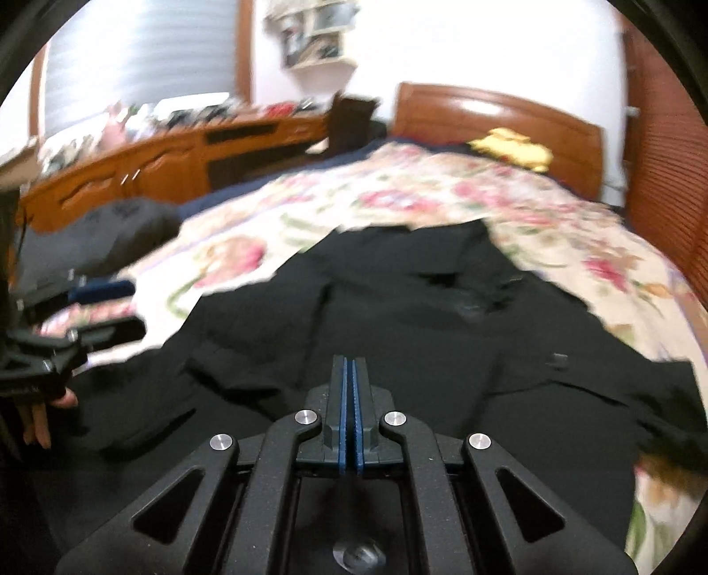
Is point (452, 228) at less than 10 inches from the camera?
nope
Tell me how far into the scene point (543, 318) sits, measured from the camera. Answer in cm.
Depth: 25.3 centimeters.
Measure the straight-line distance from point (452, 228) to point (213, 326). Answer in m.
It comes to 0.370 meters.
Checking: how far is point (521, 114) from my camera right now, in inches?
I'd say 45.7 inches.
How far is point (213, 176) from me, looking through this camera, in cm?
It's 116.3 centimeters away.
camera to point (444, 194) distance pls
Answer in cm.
That's 71.4 centimeters.
